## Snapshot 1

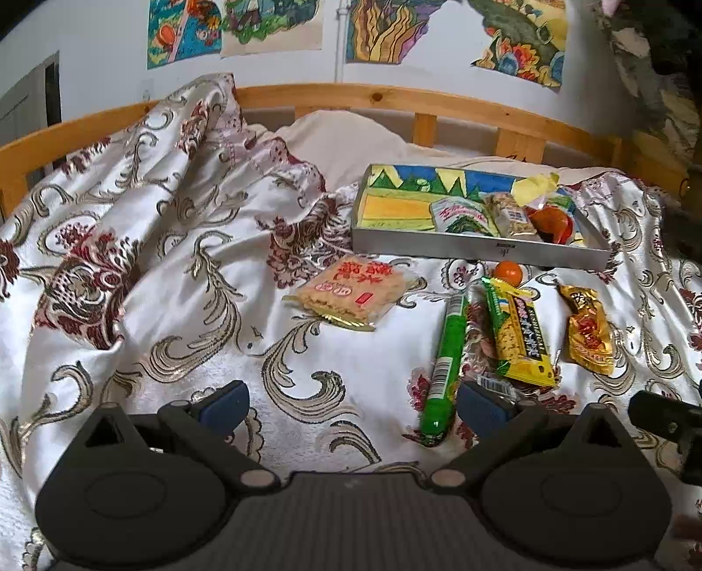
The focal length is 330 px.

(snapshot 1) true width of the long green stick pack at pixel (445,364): 1.9 cm
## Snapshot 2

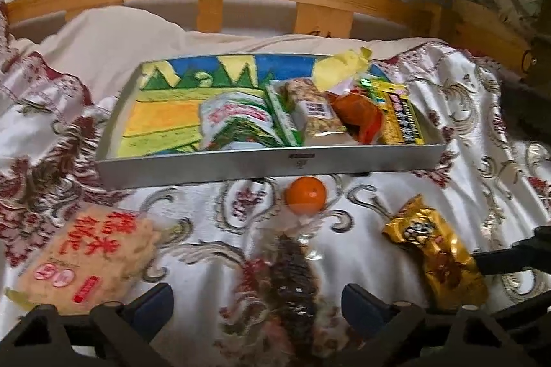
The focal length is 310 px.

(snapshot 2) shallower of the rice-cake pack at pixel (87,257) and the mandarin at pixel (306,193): the rice-cake pack
